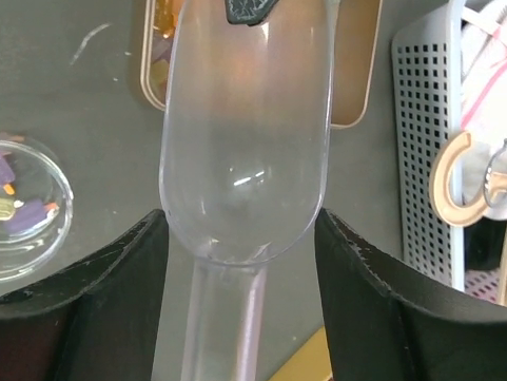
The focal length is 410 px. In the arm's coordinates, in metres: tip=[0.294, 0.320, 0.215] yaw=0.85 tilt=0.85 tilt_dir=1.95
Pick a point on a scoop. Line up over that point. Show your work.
Scoop: at (246, 133)
Going straight down, the gripper lands at: (243, 220)
Offset right in the image ≈ 0.003 m
Offset up in the image ≈ 0.031 m
Image right, in the arm's axes = (cos(yaw), sin(yaw)) = (cos(0.85), sin(0.85)) = (0.660, 0.751)
Image up, in the arm's axes = (-sin(yaw), cos(yaw)) = (-0.751, 0.660)
Move = offset right * image right + offset up * image up = 0.003 * (0.660, 0.751) + 0.031 * (-0.751, 0.660) = (-0.021, 0.023) m
Target = tip + move = (0.294, 0.320) + (-0.021, 0.023) = (0.273, 0.343) m
Distance to move = sqrt((-0.021)^2 + 0.023^2) = 0.031 m
Lined up to begin with (within 0.02 m)? 0.031 >= 0.02, so no
